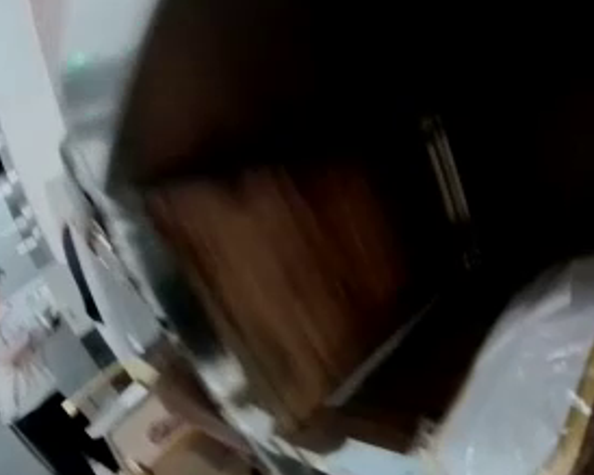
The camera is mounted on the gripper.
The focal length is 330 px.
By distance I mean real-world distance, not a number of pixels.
Point (139, 434) and point (295, 452): distance?

around 72.6 cm

How much distance separates the camera from point (410, 460)?

around 15.3 cm

Tell me how far into the scene point (144, 424) sits, measured from the camera.

around 76.4 cm

Tell me the distance from the camera to point (363, 467).

around 17.0 cm

camera to point (139, 434) distance pls

around 73.4 cm

Can you see whether point (295, 452) or point (155, 424) is farther from the camera?

point (155, 424)

What's the length of the vector from point (189, 339) to point (410, 460)?

around 18.0 cm

30 cm: is point (189, 339) farther than that from the camera?

no

